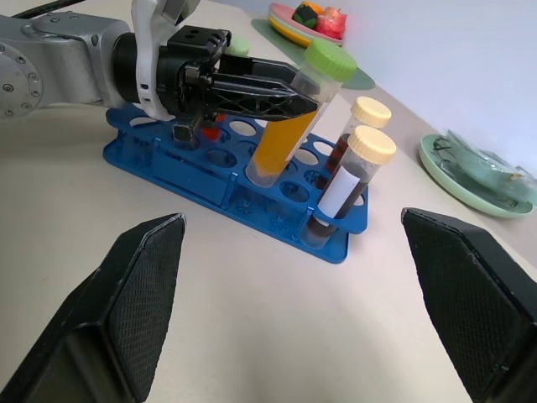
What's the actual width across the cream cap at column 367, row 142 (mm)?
Approx. 31 millimeters.
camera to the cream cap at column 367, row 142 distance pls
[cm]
Approx. 22.7 centimeters.
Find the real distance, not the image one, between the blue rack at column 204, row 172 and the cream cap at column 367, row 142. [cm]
Approx. 13.4 centimeters.
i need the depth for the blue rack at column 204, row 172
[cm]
Approx. 28.0 centimeters.
